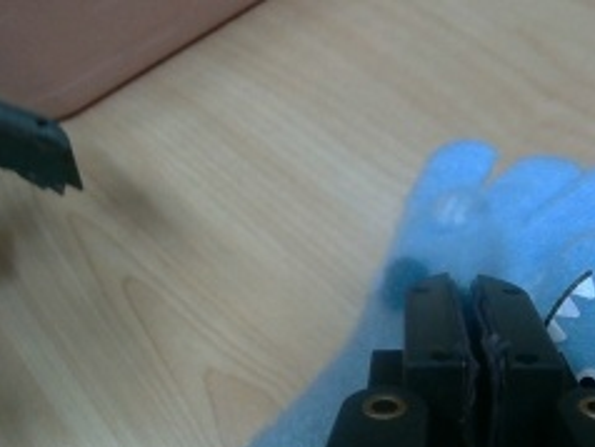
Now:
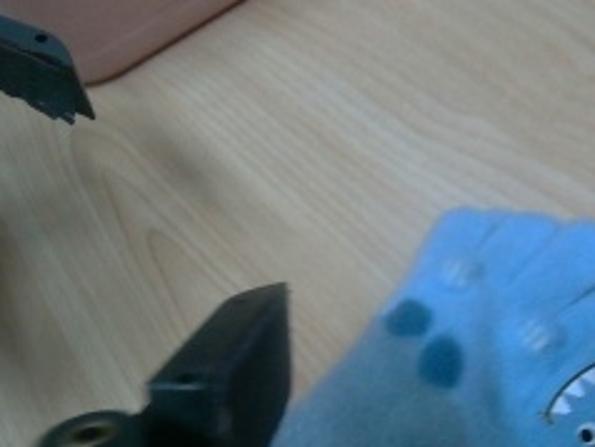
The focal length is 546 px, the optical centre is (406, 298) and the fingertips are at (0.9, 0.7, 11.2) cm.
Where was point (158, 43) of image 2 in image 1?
[117, 81]
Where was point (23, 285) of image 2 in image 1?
out of view
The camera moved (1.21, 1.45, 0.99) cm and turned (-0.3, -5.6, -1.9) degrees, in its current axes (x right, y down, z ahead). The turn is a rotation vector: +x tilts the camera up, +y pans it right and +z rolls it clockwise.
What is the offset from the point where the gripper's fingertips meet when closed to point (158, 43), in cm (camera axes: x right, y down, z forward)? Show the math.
Match in image 1: (117, 81)
Lens distortion: small
Without the rotation = (117, 81) rotated by (0.3, 5.6, 1.9) degrees = (189, 79)
Disparity in y = 79 − 43 = 36 px
Pixels from centre = 79 − 298 = -219 px
Depth = (focal length × move down − pixels from centre × move ahead) ÷ disparity = (546 × 1.45 − (-219) × 0.99) ÷ 36 = (791.7 − (-216.81)) ÷ 36 = 1008.51 ÷ 36 = 28.0 cm
Right of the camera ≈ -12.9 cm
Down from the camera ≈ -13.3 cm
From the fingertips = (right, down, depth) − fingertips = (-12.9, -13.3, 28.0) − (0.9, 0.7, 11.2) = (-13.8, -14.0, 16.8) cm
Between the fingers? no
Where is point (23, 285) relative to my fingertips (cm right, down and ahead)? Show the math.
Match in image 1: out of view, so can't triangulate
Depth by eye ≈ 21.3 cm
Right of the camera ≈ -15.1 cm
Down from the camera ≈ -0.5 cm
From the fingertips = (right, down, depth) − fingertips = (-15.1, -0.5, 21.3) − (0.9, 0.7, 11.2) = (-16.0, -1.2, 10.1) cm
Between the fingers? no
